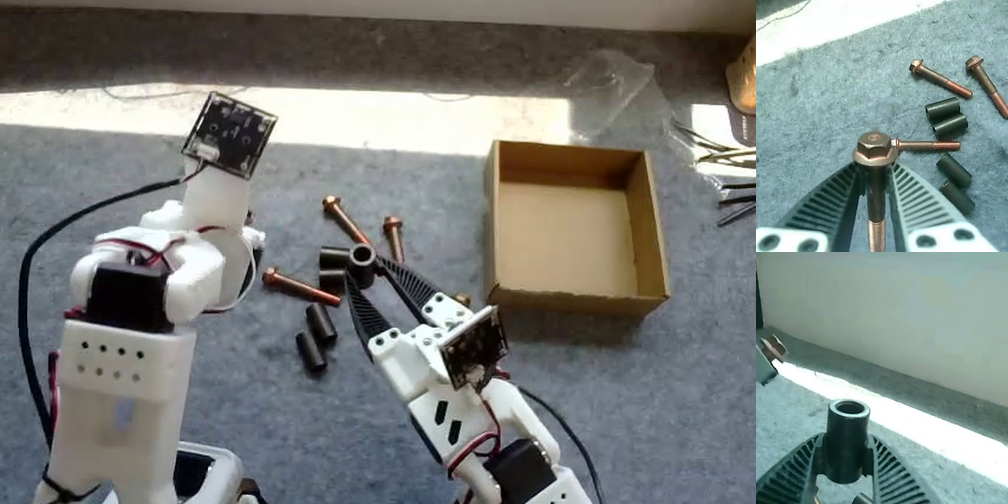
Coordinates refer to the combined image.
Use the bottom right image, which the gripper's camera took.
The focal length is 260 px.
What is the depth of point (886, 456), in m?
0.109
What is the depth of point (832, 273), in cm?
56.3
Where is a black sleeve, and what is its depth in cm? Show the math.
Pixel: (848, 422)
Opposite edges: (840, 483), (850, 400)
Apparent span = sqrt((850 - 840)^2 + (483 - 400)^2) = 84 px
Real span: about 3.8 cm
Distance = focal length * real span / apparent span = 260 * 3.8 / 84 = 11.8 cm
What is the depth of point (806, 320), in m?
0.664
